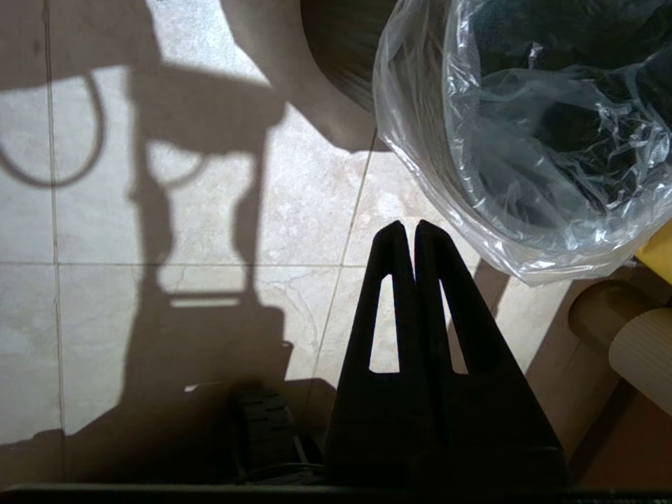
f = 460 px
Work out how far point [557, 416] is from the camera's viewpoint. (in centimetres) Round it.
In this image, the depth of point [557, 416] is roughly 106 centimetres.
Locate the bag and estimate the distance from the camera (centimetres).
[552, 140], 33 centimetres
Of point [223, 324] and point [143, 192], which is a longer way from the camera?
In terms of distance to the camera, between point [223, 324] and point [143, 192] the larger belongs to point [223, 324].
